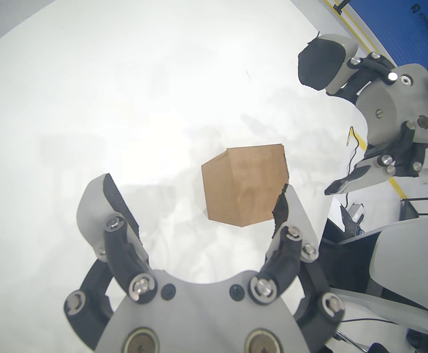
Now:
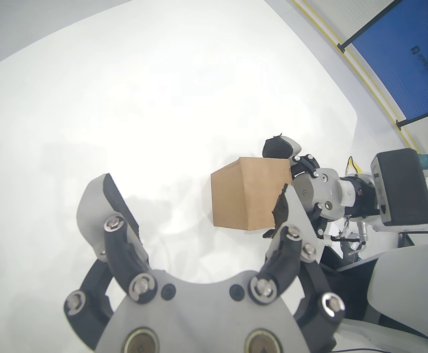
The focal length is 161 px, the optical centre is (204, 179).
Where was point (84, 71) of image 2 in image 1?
[52, 68]
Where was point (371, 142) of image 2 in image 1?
hidden
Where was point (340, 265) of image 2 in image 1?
[342, 238]
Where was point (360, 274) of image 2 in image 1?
[362, 247]
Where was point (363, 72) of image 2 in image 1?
[362, 35]
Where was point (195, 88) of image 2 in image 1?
[176, 71]
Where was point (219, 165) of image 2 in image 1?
[209, 155]
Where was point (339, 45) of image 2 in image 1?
[335, 6]
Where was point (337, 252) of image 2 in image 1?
[338, 225]
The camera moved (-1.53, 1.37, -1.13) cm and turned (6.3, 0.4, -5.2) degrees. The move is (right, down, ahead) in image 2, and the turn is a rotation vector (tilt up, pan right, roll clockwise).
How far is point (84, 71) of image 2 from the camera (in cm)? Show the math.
Same point in image 1: (52, 68)
Lens distortion: too large to triangulate
Estimated depth ~ 20.5 cm
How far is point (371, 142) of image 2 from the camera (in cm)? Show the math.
Same point in image 1: hidden, so can't triangulate
Estimated depth ~ 174.2 cm
